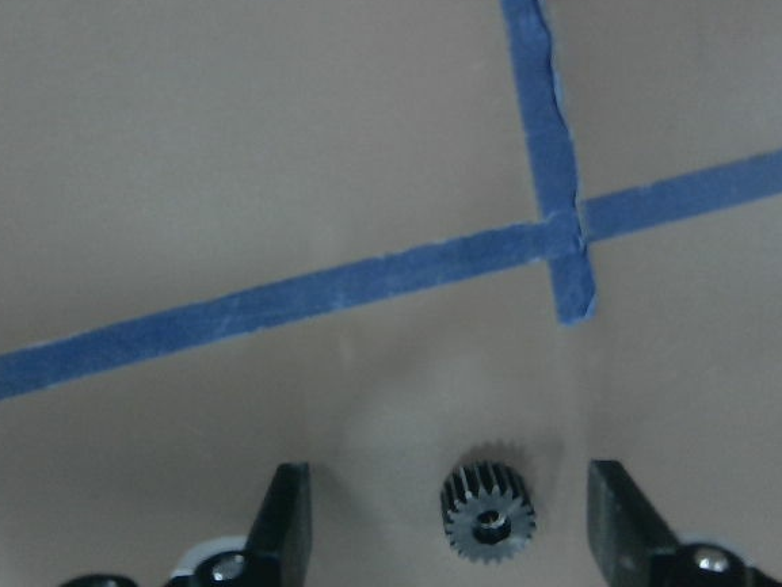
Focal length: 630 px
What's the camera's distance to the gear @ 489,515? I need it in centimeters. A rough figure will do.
roughly 15 centimeters
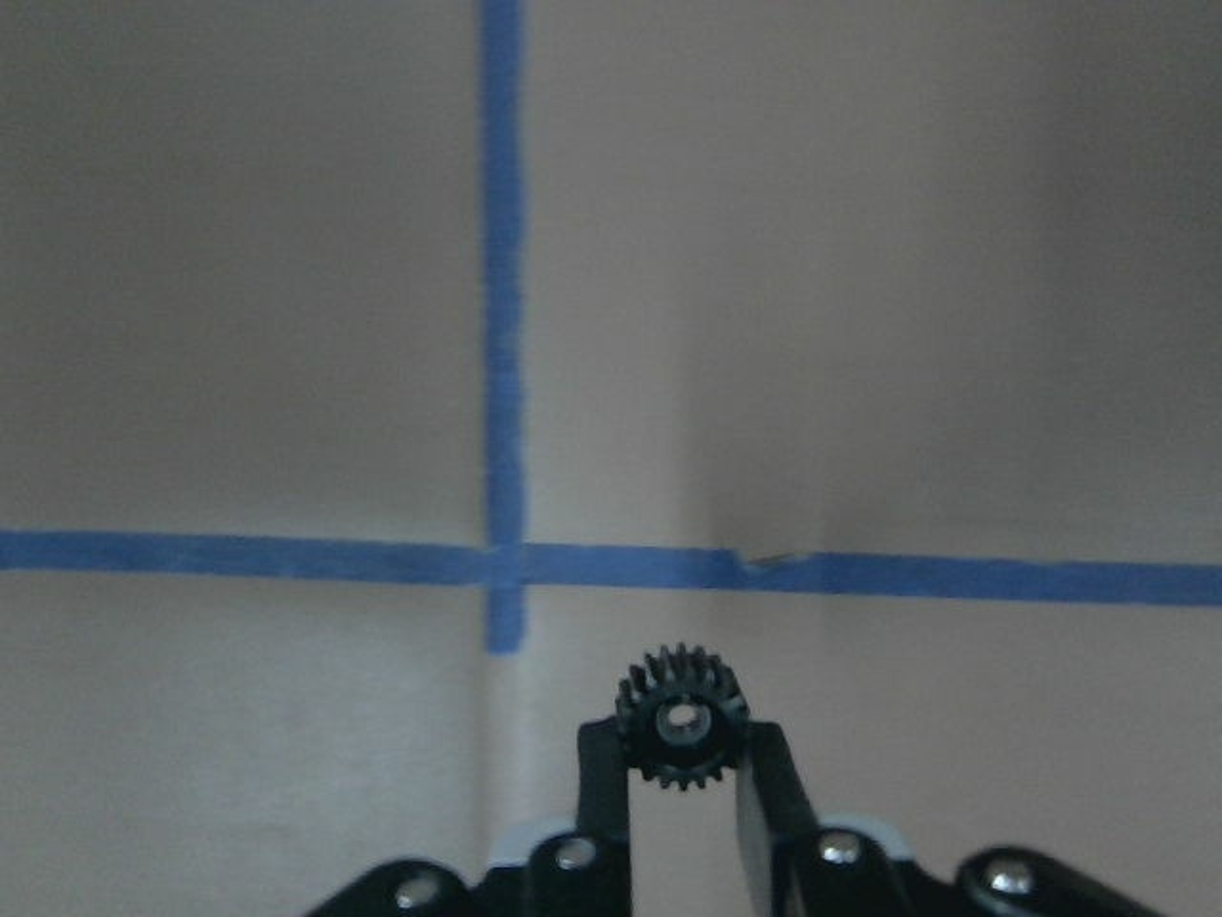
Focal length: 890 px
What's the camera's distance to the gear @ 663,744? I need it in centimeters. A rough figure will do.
roughly 15 centimeters
